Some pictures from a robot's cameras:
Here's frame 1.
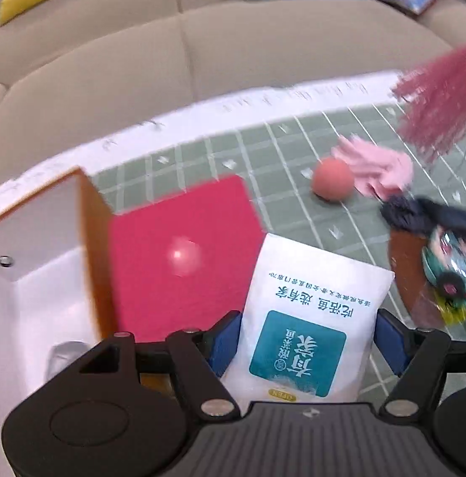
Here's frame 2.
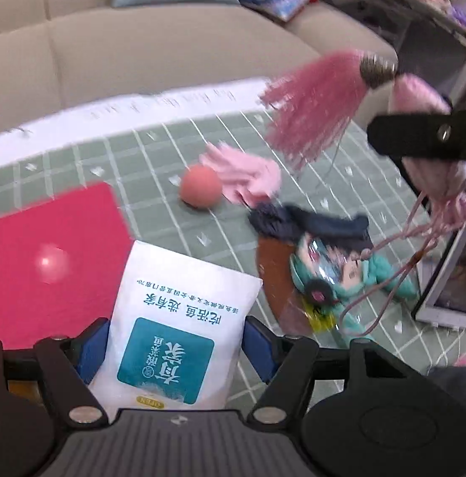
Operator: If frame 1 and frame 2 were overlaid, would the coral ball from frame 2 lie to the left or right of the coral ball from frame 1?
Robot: left
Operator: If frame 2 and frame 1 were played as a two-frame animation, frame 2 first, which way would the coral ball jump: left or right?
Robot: right
